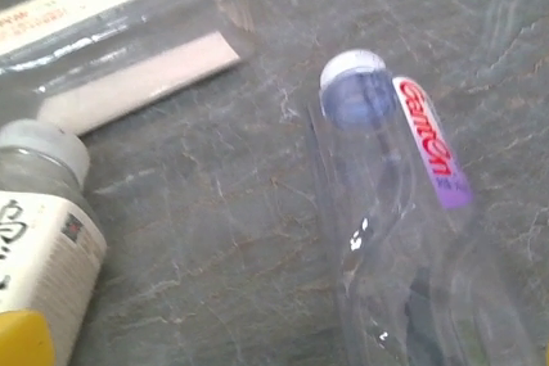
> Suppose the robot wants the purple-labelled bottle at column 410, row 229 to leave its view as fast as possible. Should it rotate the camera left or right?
left
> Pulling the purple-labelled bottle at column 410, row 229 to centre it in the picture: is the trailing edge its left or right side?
right
